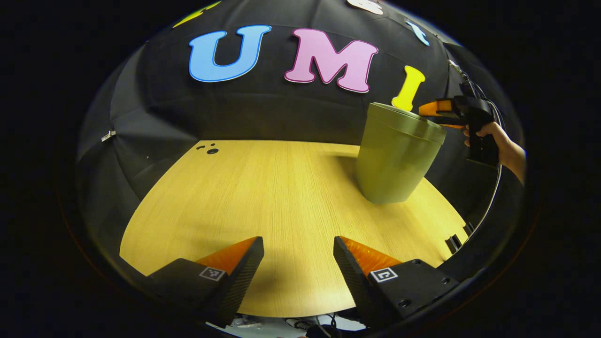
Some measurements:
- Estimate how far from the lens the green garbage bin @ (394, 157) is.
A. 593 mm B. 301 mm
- B.
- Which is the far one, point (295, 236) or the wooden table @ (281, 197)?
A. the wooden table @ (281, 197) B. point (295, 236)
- A.
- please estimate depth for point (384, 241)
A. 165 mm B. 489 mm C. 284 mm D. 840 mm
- C.
